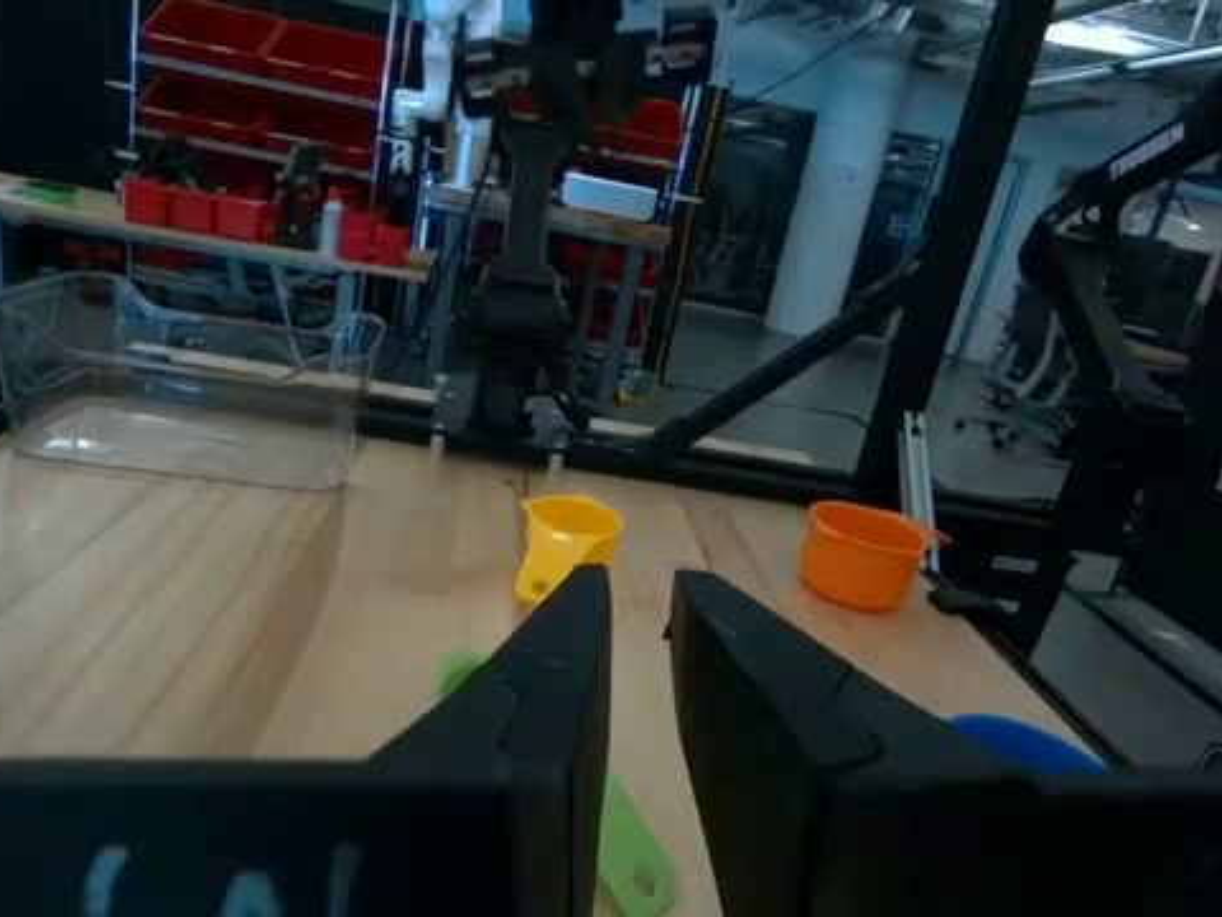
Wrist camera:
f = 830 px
Would the orange cup seen at (892, 536) go between two walls 60 millimetres apart? Answer: No.
Which is the far one, the yellow cup seen at (576, 543) or the orange cup seen at (892, 536)? Reply in plain English. Answer: That's the orange cup.
Find the real distance, not the image one, between the orange cup seen at (892, 536) and the yellow cup seen at (576, 543). (in millimetres) No need to be exact. Reply in plain English. Answer: Looks like 273 millimetres.
